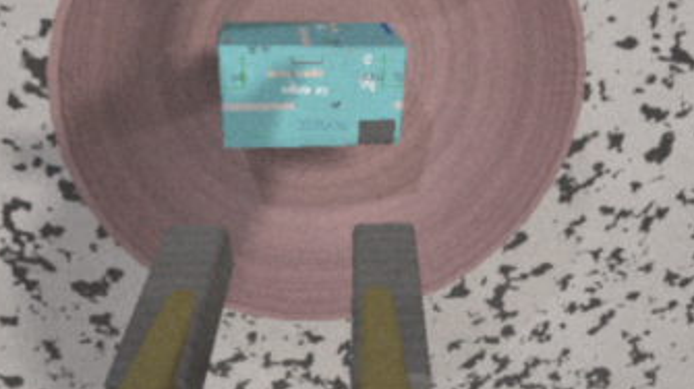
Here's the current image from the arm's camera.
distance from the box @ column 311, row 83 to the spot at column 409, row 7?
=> 5.6 centimetres
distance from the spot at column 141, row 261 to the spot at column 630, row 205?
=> 22.8 centimetres
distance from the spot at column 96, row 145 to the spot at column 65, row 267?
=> 9.2 centimetres
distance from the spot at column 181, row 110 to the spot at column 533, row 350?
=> 22.9 centimetres
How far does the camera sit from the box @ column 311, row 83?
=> 21.0 centimetres
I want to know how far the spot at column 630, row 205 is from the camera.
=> 30.3 centimetres
